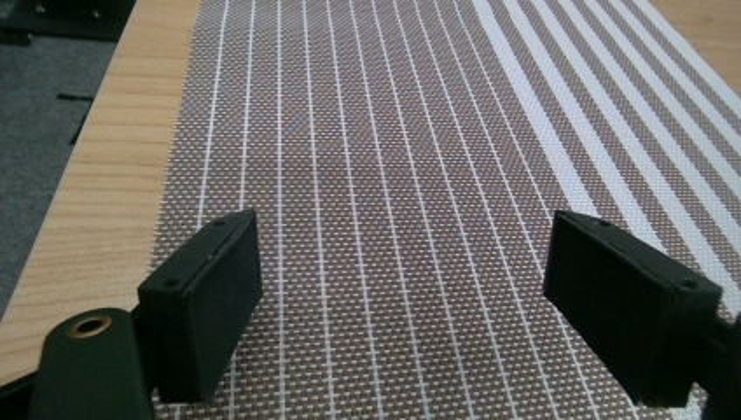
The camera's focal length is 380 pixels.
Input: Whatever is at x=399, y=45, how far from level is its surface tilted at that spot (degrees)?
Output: roughly 0 deg
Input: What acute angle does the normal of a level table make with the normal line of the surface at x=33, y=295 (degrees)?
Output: roughly 0 deg
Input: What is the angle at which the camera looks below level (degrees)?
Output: roughly 56 deg
